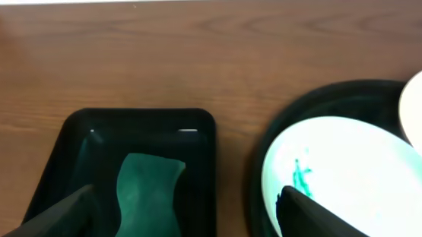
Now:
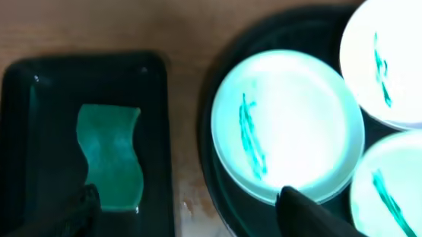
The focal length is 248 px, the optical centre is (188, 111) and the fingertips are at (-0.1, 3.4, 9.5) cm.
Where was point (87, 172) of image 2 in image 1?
[119, 224]
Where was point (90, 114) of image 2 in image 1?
[135, 162]
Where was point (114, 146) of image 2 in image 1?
[153, 199]
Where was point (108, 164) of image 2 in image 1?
[145, 217]
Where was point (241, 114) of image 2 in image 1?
[295, 180]
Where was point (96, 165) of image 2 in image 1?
[130, 218]
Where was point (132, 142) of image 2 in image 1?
[173, 198]
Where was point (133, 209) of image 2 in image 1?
out of view
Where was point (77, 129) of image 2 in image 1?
[118, 178]
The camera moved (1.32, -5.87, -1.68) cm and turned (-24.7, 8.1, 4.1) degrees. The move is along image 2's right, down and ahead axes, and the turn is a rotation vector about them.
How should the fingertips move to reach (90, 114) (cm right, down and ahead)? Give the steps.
Same point in image 1: (135, 162)
Lens distortion: small
Corrected for the turn = (135, 162) rotated by (24.7, -8.1, -4.1) degrees = (96, 58)
Shift in y = 58 - 114 = -56 px
Pixels from centre = 58 - 111 = -53 px
Depth = (focal length * move down - pixels from centre * move ahead) / shift = (248 * (-5.87) - (-53) * (-1.68)) / (-56) = (-1455.76 - 89.04) / (-56) = -1544.8 / (-56) = 27.6 cm
Right of the camera = (x - centre x) * depth / focal length = (90 - 188) * 27.6 / 248 = -10.9 cm
Down from the camera = (y - centre y) * depth / focal length = (114 - 111) * 27.6 / 248 = 0.3 cm
Offset = (right, down, depth) - fingertips = (-10.9, 0.3, 27.6) - (-0.1, 3.4, 9.5) = (-10.8, -3.1, 18.1) cm
Is that point where the fingertips would close? no
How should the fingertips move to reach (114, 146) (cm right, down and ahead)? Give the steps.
Same point in image 1: (153, 199)
Lens distortion: small
Corrected for the turn = (153, 199) rotated by (24.7, -8.1, -4.1) degrees = (121, 93)
Shift in y = 93 - 146 = -53 px
Pixels from centre = 93 - 111 = -18 px
Depth = (focal length * move down - pixels from centre * move ahead) / shift = (248 * (-5.87) - (-18) * (-1.68)) / (-53) = (-1455.76 - 30.24) / (-53) = -1486 / (-53) = 28.0 cm
Right of the camera ≈ -8.5 cm
Down from the camera ≈ 4.1 cm
Offset = (right, down, depth) - fingertips = (-8.5, 4.1, 28.0) - (-0.1, 3.4, 9.5) = (-8.4, 0.7, 18.5) cm
Is that point where the fingertips would close? no
